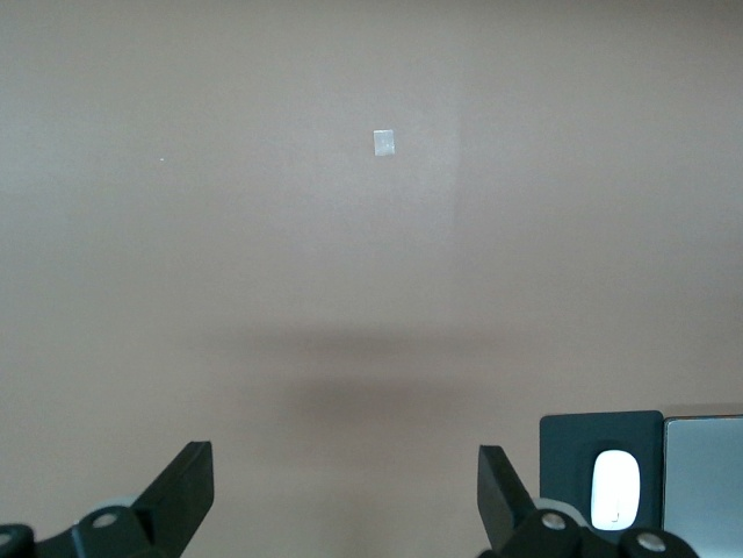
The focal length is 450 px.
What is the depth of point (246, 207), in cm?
56.6
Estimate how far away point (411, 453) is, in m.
0.598
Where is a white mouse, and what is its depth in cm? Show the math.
Location: (615, 487)
Endpoints: (591, 490), (640, 490)
Span in the image = 640 - 591 = 49 px
Physical span ~ 6.2 cm
Distance = focal length * physical span / span in the image = 450 * 6.2 / 49 = 56.9 cm
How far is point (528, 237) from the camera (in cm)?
56.4
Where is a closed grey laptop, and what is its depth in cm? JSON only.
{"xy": [708, 477], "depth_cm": 58.3}
